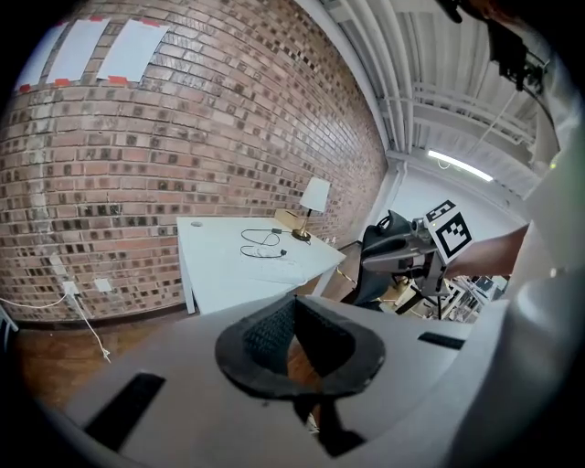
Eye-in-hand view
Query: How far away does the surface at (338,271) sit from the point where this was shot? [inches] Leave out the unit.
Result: 83.7
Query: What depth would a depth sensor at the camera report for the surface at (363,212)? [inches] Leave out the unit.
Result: 116.9
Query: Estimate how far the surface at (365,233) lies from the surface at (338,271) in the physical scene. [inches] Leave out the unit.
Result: 62.2
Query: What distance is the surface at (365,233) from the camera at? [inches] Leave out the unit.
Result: 28.6
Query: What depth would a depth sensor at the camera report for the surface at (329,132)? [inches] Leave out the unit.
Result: 42.3
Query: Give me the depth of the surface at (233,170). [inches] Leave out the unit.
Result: 27.5
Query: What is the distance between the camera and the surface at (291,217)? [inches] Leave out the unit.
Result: 38.1
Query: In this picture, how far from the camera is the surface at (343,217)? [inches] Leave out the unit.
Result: 84.7
